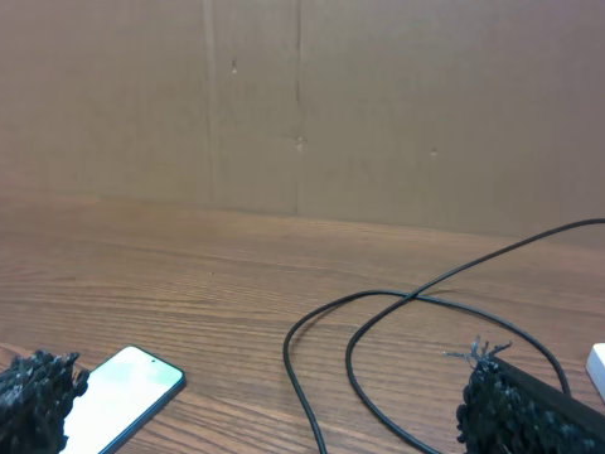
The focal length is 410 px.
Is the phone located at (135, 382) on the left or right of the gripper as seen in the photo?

Left.

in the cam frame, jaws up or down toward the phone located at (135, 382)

Down.

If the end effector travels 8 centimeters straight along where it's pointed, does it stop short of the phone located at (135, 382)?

Yes.

